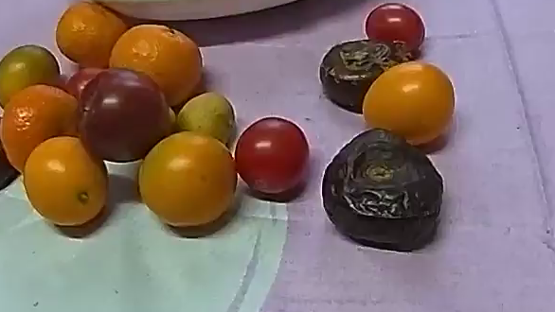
Prompt: Checking: how far is the dark brown round fruit seen at (x=123, y=118) from my camera right now? Tell me briefly.
Response: Roughly 214 mm from the viewpoint.

Prompt: Is the breadth of the dark brown round fruit seen at (x=123, y=118) smaller than 80 mm? (Y/N)
Response: Y

